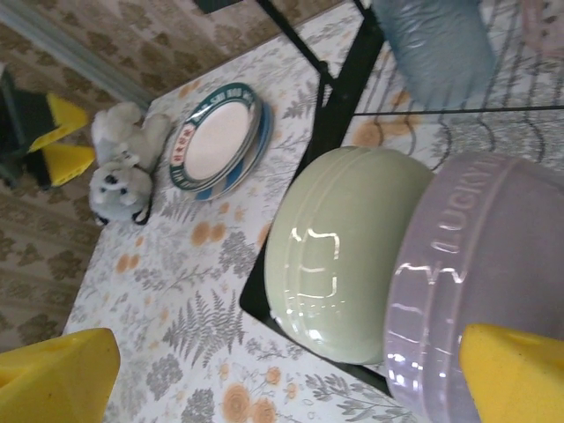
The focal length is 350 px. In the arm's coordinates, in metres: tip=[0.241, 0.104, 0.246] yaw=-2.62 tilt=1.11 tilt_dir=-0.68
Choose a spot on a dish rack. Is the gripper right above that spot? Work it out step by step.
Dish rack: pixel (347, 101)
Where the gripper would land: (403, 371)
Offset right in the picture ≈ -0.041 m
Offset up in the picture ≈ 0.288 m
Picture right, in the arm's axes = (cos(yaw), sin(yaw)) = (cos(-2.62), sin(-2.62)) = (-0.867, -0.498)
Picture up, in the arm's axes = (-sin(yaw), cos(yaw)) = (0.498, -0.867)
Move = offset right × picture right + offset up × picture up = -0.041 × (-0.867, -0.498) + 0.288 × (0.498, -0.867) = (0.179, -0.229) m
New position = tip + move = (0.241, 0.104) + (0.179, -0.229) = (0.420, -0.125) m
Distance to move = √(0.179² + (-0.229)²) = 0.291 m
Lined up (within 0.02 m)? 0.291 ≥ 0.02, so no
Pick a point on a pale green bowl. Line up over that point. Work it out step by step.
Pale green bowl: pixel (345, 211)
Where the gripper would land: (403, 371)
Offset right in the picture ≈ -0.012 m
Offset up in the picture ≈ 0.081 m
Picture right, in the arm's axes = (cos(yaw), sin(yaw)) = (cos(-2.62), sin(-2.62)) = (-0.867, -0.498)
Picture up, in the arm's axes = (-sin(yaw), cos(yaw)) = (0.498, -0.867)
Move = offset right × picture right + offset up × picture up = -0.012 × (-0.867, -0.498) + 0.081 × (0.498, -0.867) = (0.051, -0.064) m
New position = tip + move = (0.241, 0.104) + (0.051, -0.064) = (0.292, 0.040) m
Distance to move = √(0.051² + (-0.064)²) = 0.082 m
Lined up to begin with (within 0.02 m)? 0.082 ≥ 0.02, so no
